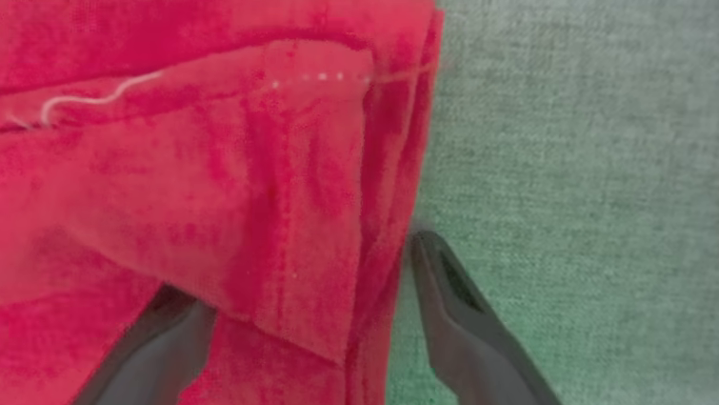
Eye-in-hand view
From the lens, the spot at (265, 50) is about 3.2 inches away.
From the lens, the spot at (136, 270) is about 3.4 inches away.
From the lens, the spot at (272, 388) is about 3.9 inches away.
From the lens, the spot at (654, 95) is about 3.9 inches away.
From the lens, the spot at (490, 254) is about 4.1 inches away.
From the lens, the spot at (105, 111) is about 3.3 inches away.
